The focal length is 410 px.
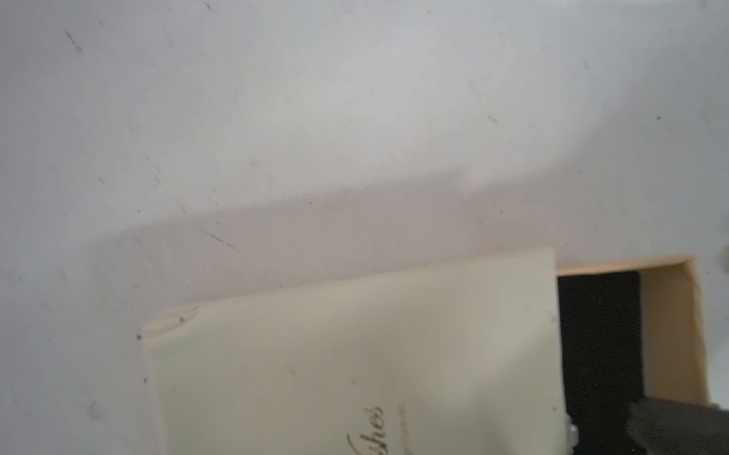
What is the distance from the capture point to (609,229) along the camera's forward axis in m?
0.152

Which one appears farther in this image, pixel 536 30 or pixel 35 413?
pixel 536 30

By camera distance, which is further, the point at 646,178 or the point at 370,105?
the point at 646,178

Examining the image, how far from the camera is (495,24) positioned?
0.481 feet

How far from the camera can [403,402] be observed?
3.15 inches

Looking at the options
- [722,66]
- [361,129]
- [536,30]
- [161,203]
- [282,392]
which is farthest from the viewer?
[722,66]

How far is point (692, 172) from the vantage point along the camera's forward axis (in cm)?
16.5

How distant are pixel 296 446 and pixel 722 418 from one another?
0.097m

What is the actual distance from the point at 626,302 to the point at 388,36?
106mm

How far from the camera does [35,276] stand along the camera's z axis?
0.097 m

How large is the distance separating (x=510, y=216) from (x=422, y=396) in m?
0.078

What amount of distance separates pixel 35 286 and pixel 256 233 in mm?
61

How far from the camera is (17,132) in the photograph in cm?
10.0

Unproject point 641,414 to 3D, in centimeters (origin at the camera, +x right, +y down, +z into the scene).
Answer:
(7.0, 4.5, 11.0)

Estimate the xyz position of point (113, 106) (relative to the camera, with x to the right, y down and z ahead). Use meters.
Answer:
(-0.070, -0.031, 0.108)

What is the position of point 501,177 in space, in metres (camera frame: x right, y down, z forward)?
(0.043, -0.014, 0.142)

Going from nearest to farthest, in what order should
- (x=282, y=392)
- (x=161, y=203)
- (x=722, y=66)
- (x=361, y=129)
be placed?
1. (x=282, y=392)
2. (x=161, y=203)
3. (x=361, y=129)
4. (x=722, y=66)

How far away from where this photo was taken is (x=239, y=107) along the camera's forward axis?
0.119 meters

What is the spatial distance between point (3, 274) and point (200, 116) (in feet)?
0.219

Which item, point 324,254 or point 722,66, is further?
point 722,66

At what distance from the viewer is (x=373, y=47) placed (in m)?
0.133

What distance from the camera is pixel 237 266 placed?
11.3 cm

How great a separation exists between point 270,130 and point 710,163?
0.512 feet
